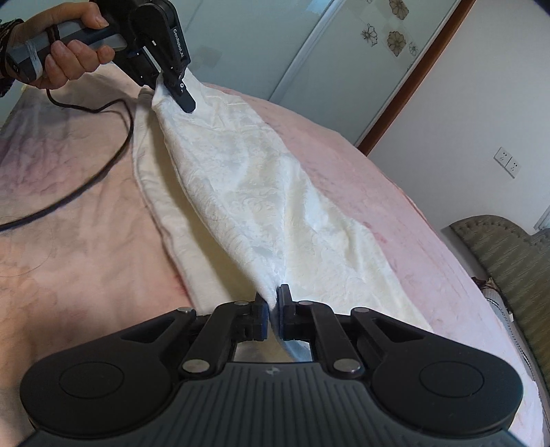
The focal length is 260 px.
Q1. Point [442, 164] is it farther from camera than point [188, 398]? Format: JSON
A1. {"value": true}

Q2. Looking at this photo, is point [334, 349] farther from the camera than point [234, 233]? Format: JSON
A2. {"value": false}

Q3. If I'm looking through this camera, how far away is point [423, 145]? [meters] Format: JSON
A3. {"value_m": 1.355}

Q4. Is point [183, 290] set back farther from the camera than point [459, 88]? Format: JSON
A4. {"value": false}

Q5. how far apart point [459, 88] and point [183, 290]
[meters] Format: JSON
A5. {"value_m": 1.824}

